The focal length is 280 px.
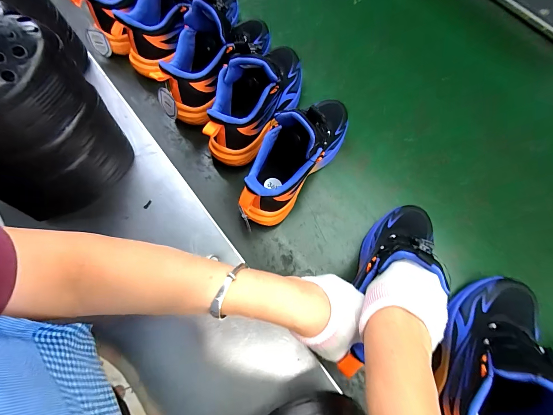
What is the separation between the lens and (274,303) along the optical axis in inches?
9.89

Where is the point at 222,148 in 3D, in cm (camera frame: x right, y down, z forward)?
(-8.1, -8.8, 42.5)

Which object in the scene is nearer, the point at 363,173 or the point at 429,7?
the point at 363,173

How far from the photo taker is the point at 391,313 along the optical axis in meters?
0.246

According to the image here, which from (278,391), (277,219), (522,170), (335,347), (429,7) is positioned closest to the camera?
(335,347)

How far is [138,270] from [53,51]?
0.235 m

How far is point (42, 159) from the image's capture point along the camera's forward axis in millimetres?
320

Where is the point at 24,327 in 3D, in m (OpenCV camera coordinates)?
(-0.177, 0.084, 0.198)

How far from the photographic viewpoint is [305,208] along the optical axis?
0.454 metres

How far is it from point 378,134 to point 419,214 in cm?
16.9

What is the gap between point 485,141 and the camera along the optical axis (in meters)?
0.489

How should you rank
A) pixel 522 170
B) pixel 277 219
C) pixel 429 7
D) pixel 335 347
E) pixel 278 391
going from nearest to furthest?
pixel 335 347 → pixel 278 391 → pixel 277 219 → pixel 522 170 → pixel 429 7

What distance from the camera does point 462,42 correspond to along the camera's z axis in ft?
2.003

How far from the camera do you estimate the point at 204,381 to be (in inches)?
13.84

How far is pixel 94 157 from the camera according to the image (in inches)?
14.60

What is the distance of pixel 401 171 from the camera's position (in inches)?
18.73

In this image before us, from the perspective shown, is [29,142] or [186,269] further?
[29,142]

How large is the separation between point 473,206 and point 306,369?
353 millimetres

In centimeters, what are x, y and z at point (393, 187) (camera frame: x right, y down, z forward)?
(19.4, -3.2, 46.8)

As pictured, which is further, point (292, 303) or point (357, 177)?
point (357, 177)

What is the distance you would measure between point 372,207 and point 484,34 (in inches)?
20.11

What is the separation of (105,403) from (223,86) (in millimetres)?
383

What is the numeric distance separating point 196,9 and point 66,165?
274mm
